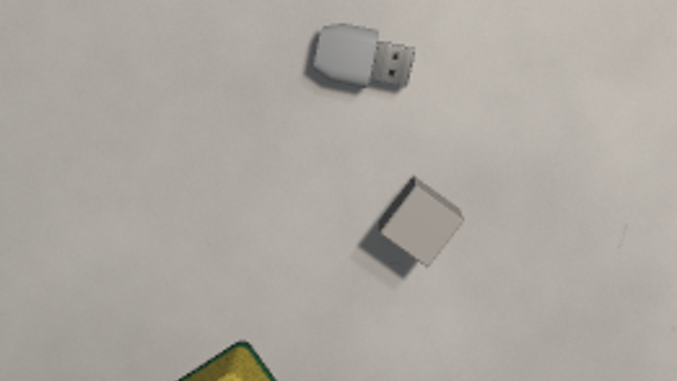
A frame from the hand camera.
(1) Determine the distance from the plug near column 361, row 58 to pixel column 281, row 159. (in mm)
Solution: About 43 millimeters.
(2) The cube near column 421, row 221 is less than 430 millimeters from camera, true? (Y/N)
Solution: Y.
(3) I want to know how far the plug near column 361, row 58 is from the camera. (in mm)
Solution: About 340 millimeters.
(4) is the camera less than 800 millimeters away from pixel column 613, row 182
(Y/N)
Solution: Y.
